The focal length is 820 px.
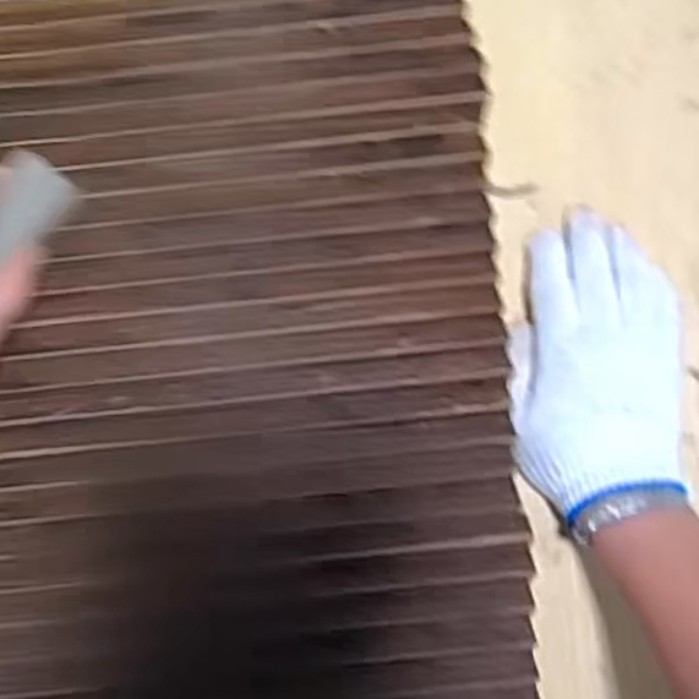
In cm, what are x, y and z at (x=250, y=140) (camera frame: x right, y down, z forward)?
(-5.8, -11.9, 45.8)

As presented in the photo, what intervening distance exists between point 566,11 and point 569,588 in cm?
34.8

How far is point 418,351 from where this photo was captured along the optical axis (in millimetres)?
463

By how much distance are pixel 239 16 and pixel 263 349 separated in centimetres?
19.4

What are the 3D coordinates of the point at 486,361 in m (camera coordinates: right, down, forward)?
(0.070, 0.005, 0.467)

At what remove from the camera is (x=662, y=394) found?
503 mm

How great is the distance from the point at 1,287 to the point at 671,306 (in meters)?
0.37

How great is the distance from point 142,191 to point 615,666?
1.239ft

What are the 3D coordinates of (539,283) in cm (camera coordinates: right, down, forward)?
(10.6, -4.0, 50.6)

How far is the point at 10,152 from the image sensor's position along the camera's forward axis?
1.338 ft

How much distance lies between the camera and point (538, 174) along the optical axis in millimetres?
530

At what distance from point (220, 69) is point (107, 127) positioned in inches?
2.95

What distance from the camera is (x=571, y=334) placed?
491 mm

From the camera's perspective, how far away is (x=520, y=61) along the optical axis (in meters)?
0.53

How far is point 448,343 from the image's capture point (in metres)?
0.47

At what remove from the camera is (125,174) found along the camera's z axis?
1.433ft

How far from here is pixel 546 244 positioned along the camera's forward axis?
51.3 cm
